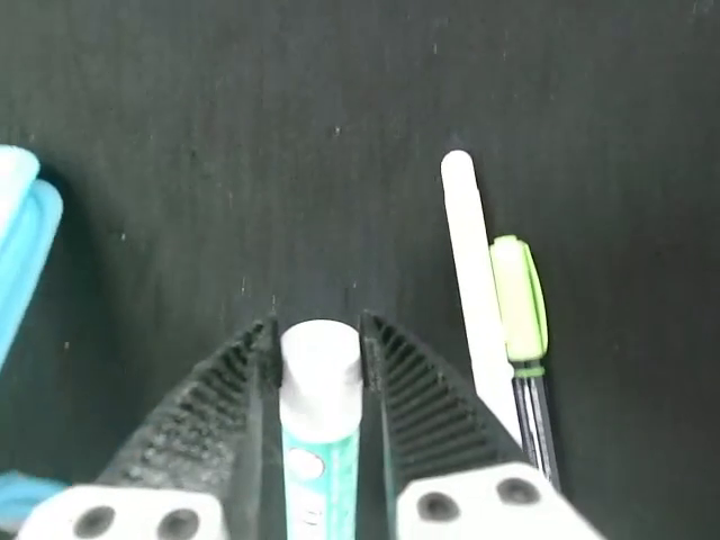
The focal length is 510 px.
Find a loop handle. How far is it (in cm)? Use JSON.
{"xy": [20, 241], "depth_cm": 17.7}
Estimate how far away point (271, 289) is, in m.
0.193
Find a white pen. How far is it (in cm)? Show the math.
Position in the image: (471, 271)
Endpoints: (461, 302), (496, 296)
Apparent size = √((496 − 461)² + (302 − 296)²) = 36 px
Physical size ≈ 1.2 cm
Depth = focal length × physical size / apparent size = 510 × 1.2 / 36 = 17.0 cm
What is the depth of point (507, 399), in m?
0.173
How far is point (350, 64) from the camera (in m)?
0.197
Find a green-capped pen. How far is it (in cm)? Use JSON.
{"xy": [520, 305], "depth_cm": 17.4}
